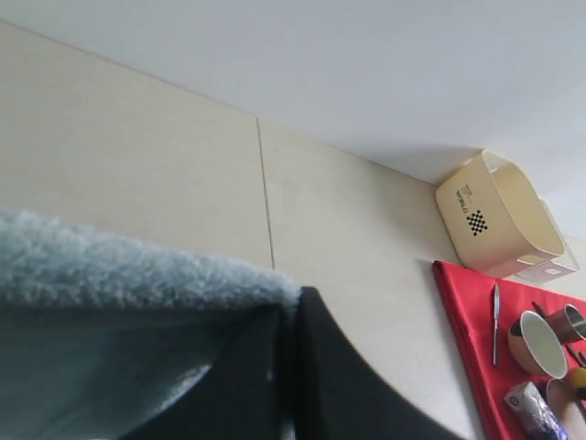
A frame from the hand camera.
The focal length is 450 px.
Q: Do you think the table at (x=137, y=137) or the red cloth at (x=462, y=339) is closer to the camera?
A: The table
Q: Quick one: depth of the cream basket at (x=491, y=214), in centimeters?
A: About 91.1 centimeters
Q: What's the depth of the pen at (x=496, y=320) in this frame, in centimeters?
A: About 90.6 centimeters
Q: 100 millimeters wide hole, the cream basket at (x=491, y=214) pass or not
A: Nope
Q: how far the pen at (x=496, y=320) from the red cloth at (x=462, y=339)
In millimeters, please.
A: About 139 millimeters
